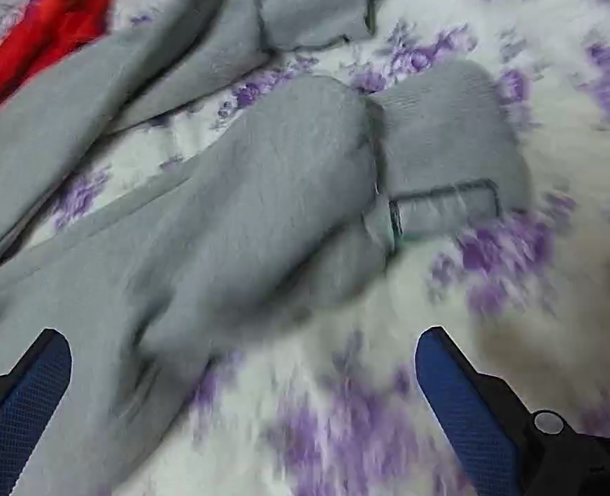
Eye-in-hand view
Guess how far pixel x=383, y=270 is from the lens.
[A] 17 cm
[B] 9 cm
A
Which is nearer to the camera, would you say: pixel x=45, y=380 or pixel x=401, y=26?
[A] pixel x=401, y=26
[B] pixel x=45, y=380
B
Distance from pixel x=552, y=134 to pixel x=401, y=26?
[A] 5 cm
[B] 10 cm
B
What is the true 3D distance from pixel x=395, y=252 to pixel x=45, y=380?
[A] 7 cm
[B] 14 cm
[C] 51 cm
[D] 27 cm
B
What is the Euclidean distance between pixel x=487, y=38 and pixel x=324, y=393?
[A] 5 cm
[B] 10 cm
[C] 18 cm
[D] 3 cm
C
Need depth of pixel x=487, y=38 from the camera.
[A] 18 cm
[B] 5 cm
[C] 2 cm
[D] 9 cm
A
